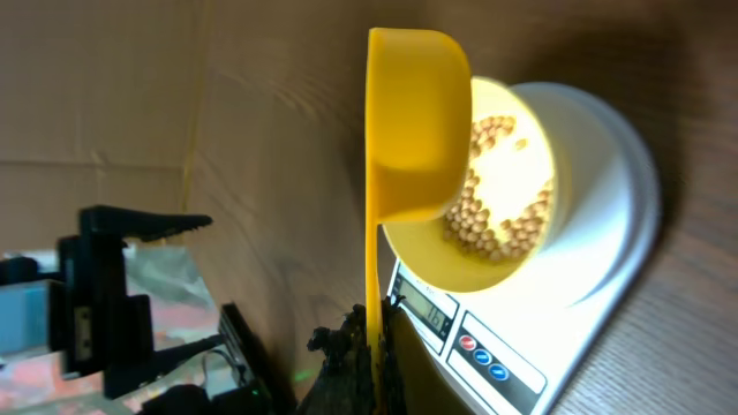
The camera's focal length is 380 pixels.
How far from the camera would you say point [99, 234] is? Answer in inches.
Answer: 11.0
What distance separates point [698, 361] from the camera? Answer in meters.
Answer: 0.192
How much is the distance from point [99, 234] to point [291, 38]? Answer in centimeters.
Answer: 35.4
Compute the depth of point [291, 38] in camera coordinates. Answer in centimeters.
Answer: 51.0
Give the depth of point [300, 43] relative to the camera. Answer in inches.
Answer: 19.3
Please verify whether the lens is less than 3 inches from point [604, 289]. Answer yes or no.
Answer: No
